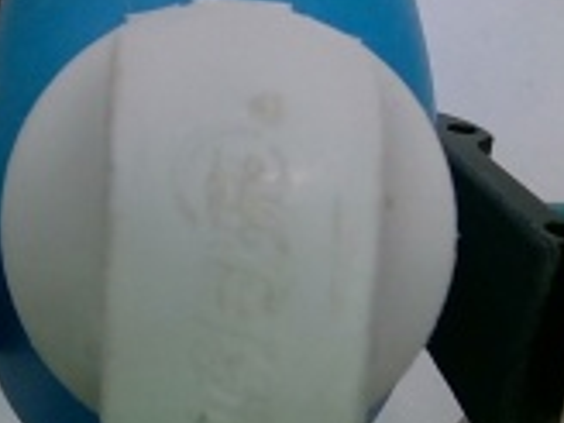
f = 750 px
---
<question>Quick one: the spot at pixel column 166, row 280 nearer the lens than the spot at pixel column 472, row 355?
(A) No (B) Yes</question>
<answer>(B)</answer>
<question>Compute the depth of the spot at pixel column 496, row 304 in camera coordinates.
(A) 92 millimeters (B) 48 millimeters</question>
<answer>(A)</answer>
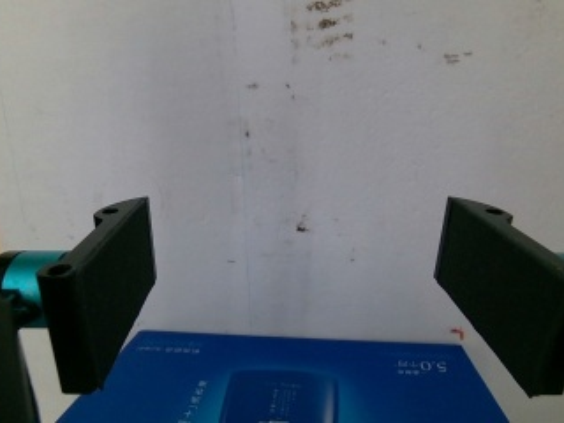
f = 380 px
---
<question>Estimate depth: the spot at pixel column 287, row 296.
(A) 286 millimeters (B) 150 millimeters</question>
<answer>(A)</answer>
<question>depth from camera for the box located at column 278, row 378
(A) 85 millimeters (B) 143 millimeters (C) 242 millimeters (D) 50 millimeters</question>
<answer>(C)</answer>
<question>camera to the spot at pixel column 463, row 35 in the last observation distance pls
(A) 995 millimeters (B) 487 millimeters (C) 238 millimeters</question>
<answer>(C)</answer>
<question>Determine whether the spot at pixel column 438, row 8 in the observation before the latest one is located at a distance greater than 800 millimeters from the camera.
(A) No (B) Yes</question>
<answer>(A)</answer>
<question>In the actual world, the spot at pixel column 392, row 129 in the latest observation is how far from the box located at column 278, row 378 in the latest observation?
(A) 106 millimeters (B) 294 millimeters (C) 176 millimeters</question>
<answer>(C)</answer>
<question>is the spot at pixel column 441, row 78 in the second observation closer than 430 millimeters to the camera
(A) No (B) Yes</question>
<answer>(B)</answer>
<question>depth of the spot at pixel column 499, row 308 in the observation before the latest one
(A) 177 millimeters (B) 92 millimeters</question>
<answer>(B)</answer>
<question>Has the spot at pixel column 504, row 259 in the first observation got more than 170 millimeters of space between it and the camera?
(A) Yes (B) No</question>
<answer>(B)</answer>
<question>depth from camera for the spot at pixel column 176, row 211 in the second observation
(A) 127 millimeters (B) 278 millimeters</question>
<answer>(B)</answer>
